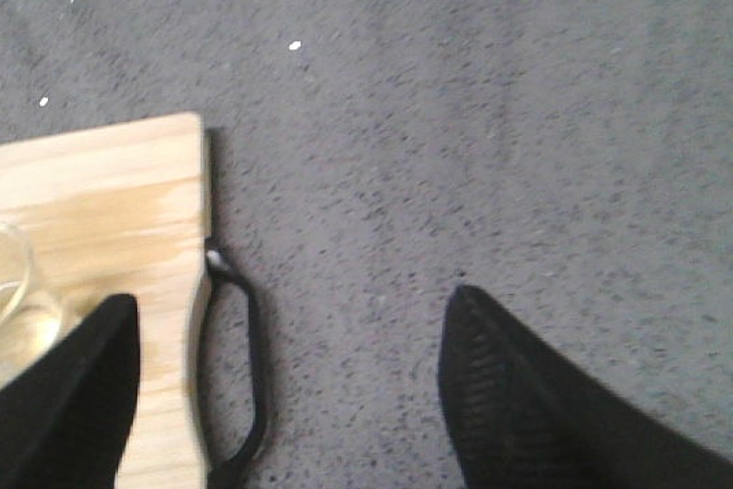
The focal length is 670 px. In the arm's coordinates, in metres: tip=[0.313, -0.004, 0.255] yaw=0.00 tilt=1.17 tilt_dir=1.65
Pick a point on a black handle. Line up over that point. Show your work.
Black handle: at (228, 474)
Where the gripper would land: below the picture
Error right in the picture: about -0.049 m
Error up in the picture: about 0.026 m
Picture right, in the arm's axes = (cos(yaw), sin(yaw)) = (cos(0.00), sin(0.00)) = (1.000, 0.000)
Picture up, in the arm's axes = (-sin(yaw), cos(yaw)) = (0.000, 1.000)
Move = error right * picture right + error up * picture up = -0.049 * (1.000, 0.000) + 0.026 * (0.000, 1.000) = (-0.049, 0.026) m
Goal = tip + move = (0.313, -0.004) + (-0.049, 0.026) = (0.264, 0.022) m
Length of the move = sqrt((-0.049)^2 + 0.026^2) = 0.055 m
Lined up before the move (within 0.02 m)? 0.055 >= 0.02, so no
